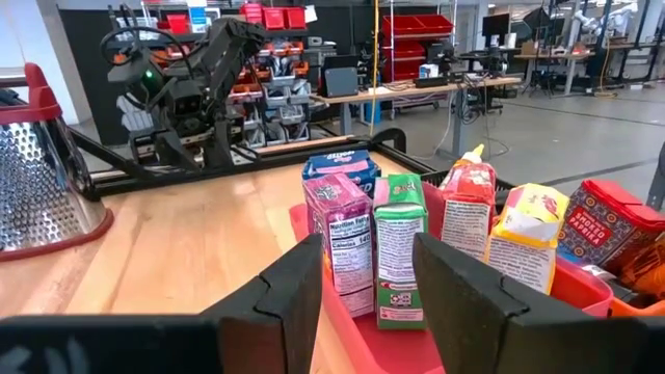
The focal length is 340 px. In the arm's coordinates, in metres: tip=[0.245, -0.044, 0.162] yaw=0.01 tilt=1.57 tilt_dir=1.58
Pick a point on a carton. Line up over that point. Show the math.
Carton: pixel (400, 212)
Going straight down, the gripper lands: below the picture
Error right in the picture ~ 0.033 m
Error up in the picture ~ 0.121 m
Picture right, in the arm's axes = (cos(yaw), sin(yaw)) = (cos(0.01), sin(0.01)) = (1.000, 0.010)
Picture up, in the arm's axes = (-sin(yaw), cos(yaw)) = (-0.010, 1.000)
Move = error right * picture right + error up * picture up = 0.033 * (1.000, 0.010) + 0.121 * (-0.010, 1.000) = (0.032, 0.121) m
New position = tip + move = (0.245, -0.044) + (0.032, 0.121) = (0.277, 0.077) m
Length of the move = sqrt(0.032**2 + 0.121**2) = 0.125 m
Already lined up (within 0.02 m)? 0.125 >= 0.02, so no
